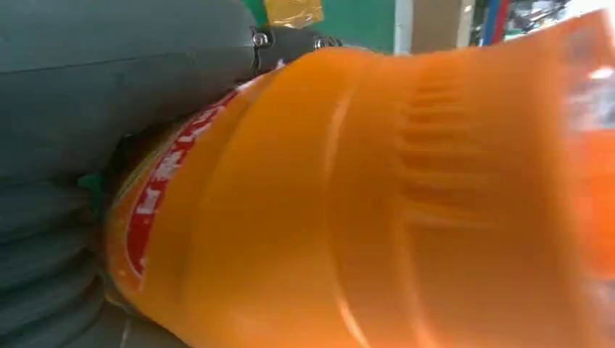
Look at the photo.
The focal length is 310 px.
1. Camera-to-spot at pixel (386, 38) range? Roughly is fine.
697mm
